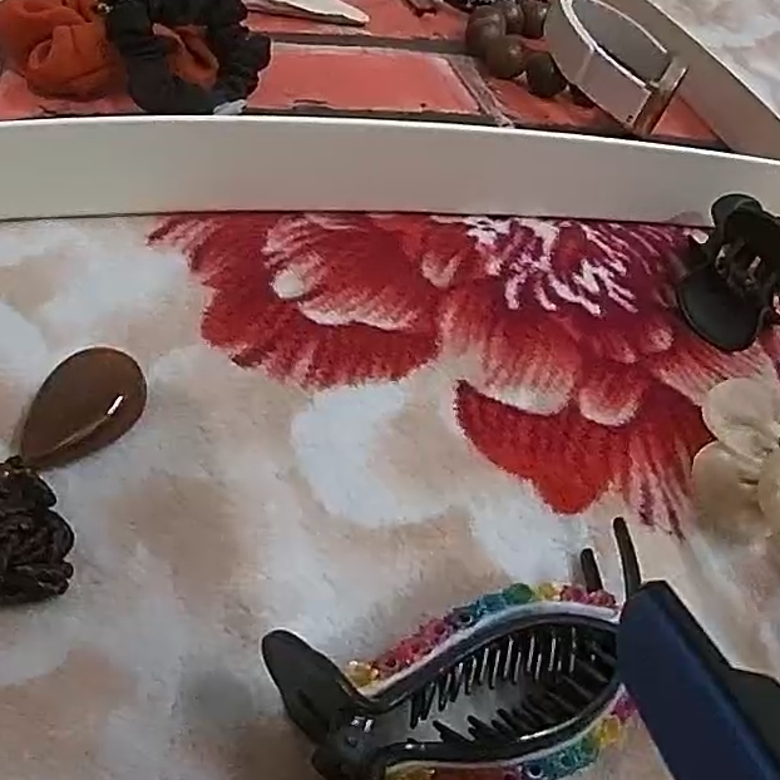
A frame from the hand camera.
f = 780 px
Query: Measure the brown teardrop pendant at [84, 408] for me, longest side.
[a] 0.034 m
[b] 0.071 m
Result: [a] 0.034 m
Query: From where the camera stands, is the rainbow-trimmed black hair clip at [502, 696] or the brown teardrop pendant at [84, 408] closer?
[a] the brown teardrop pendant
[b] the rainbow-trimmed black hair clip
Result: [b] the rainbow-trimmed black hair clip
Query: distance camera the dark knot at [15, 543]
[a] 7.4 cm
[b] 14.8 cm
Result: [b] 14.8 cm
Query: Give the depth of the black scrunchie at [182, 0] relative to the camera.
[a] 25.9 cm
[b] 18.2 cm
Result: [a] 25.9 cm
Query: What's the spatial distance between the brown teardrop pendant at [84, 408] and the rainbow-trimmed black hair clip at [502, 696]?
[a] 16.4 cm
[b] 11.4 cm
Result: [b] 11.4 cm
